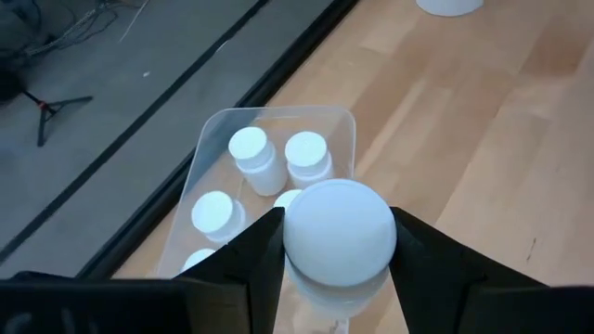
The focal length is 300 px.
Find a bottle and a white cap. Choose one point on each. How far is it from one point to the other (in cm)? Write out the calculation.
Bottle: pixel (252, 149), depth ≈ 25.8 cm
White cap: pixel (339, 217), depth ≈ 9.2 cm
Offset in the image plane ≈ 6.1 cm
Depth offset = 25.8 − 9.2 = 16.6 cm
Total distance = √(offset in the image plane² + depth offset²) = √(6.1² + 16.6²) = 17.7 cm
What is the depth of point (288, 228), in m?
0.092
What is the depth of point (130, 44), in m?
1.935
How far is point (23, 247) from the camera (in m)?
1.340
